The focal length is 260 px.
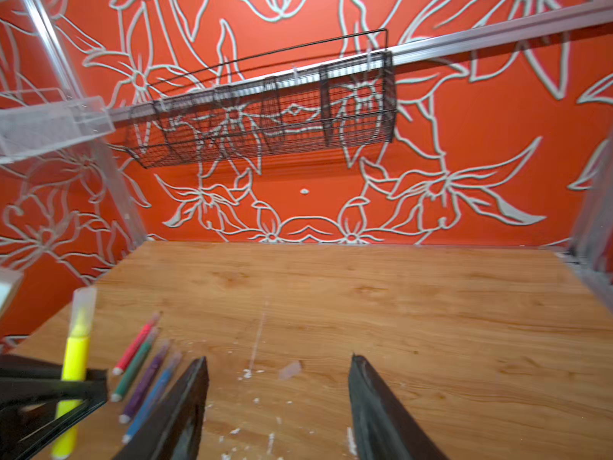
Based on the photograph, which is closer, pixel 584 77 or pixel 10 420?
pixel 10 420

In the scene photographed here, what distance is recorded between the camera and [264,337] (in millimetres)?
476

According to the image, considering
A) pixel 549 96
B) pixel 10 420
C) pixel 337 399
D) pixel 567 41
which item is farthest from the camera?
pixel 549 96

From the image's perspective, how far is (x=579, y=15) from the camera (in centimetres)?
43.0

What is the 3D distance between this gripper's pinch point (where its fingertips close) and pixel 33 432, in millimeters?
237

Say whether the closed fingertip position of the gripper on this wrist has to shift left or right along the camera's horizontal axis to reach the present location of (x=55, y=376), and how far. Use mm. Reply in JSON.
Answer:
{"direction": "left", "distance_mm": 198}

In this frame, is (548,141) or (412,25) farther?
(548,141)

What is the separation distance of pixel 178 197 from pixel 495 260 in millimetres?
836

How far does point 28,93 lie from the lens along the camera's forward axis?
0.558 meters

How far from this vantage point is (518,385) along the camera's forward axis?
0.380 m

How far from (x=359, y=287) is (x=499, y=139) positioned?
388 millimetres

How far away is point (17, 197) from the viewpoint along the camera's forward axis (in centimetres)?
54.7

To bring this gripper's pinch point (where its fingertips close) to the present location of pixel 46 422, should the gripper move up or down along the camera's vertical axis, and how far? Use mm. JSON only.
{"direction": "down", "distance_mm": 95}

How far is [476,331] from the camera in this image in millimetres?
451

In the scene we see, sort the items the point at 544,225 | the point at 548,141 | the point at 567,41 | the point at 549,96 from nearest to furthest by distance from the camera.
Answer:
the point at 567,41 < the point at 549,96 < the point at 548,141 < the point at 544,225

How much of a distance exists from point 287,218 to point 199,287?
292 mm

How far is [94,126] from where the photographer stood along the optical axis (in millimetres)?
603

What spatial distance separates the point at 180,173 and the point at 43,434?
666 millimetres

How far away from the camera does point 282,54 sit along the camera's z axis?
1.749ft

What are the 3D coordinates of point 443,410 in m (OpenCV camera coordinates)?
(0.174, 0.217, 0.359)

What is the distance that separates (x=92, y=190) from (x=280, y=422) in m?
0.807

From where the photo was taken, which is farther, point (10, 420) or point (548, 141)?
point (548, 141)

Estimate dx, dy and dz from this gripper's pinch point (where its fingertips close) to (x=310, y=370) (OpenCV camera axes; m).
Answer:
(0.015, 0.160, 0.322)

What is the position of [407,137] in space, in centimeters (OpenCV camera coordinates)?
(21.2, -18.8, 57.6)

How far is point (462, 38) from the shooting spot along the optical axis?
46.3 centimetres

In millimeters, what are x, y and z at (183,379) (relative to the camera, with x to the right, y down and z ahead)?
(-38, 43, 77)

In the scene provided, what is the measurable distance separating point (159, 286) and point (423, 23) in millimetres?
782
